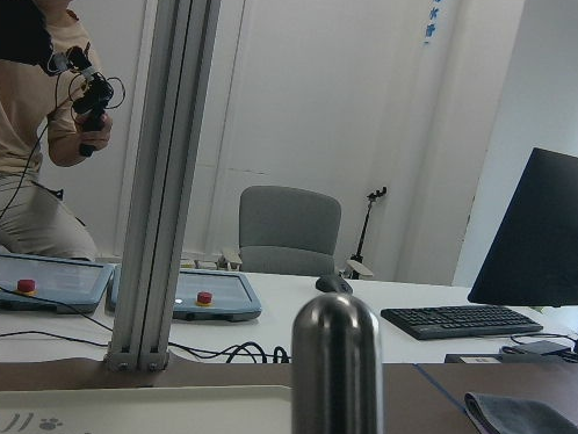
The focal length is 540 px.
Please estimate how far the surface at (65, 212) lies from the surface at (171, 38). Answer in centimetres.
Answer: Best guess: 107.8 centimetres.
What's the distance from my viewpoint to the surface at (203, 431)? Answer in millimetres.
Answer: Roughly 539 millimetres.
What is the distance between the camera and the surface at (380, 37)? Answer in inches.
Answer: 108.9 inches, roughly.
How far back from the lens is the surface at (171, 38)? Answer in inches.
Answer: Depth: 21.8 inches.
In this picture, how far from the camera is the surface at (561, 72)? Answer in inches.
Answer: It's roughly 92.2 inches from the lens.
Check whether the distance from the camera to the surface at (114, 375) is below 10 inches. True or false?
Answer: false
